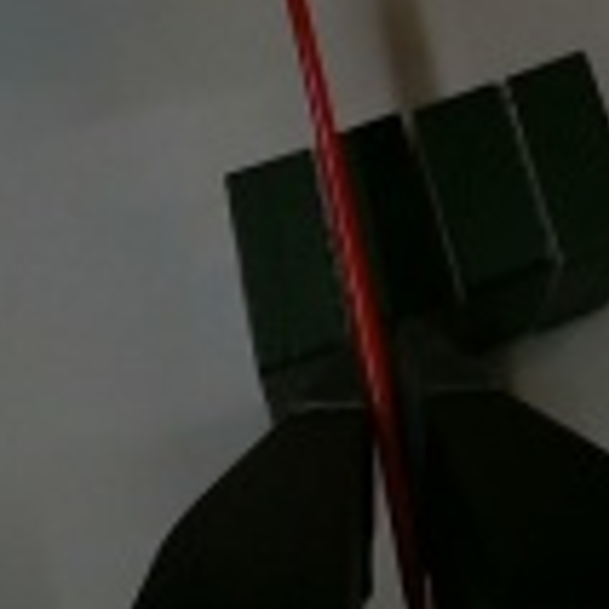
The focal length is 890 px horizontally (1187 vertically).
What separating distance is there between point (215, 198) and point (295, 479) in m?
0.148

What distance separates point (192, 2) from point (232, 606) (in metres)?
0.201

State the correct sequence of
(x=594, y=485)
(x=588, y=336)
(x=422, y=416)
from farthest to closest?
(x=588, y=336), (x=422, y=416), (x=594, y=485)

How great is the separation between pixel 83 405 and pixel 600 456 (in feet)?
0.511

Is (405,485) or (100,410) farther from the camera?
(100,410)

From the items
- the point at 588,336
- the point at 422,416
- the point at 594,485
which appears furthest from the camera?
the point at 588,336

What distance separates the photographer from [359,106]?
0.241 metres

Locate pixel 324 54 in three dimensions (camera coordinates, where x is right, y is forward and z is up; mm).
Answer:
(6, 247, 53)

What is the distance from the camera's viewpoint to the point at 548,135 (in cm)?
18.9

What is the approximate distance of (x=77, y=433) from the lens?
0.726 ft

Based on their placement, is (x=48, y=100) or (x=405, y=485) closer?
(x=405, y=485)

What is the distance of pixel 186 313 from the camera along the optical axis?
0.228 m

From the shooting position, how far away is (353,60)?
0.245 m

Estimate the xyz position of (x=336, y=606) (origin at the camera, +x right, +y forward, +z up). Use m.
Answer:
(0.003, 0.075, -0.019)

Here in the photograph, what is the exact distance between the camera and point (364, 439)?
4.10 inches

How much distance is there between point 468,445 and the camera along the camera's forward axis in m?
0.099

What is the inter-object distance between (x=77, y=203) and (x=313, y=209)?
81 mm

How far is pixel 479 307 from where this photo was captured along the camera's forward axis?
0.613 feet

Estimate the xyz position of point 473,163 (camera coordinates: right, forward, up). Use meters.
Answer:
(0.037, 0.188, 0.023)

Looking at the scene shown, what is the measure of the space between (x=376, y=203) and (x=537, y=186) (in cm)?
3.4

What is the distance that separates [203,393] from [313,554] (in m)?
0.141

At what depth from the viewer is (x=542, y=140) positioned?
0.189 meters

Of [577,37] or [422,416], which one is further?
[577,37]
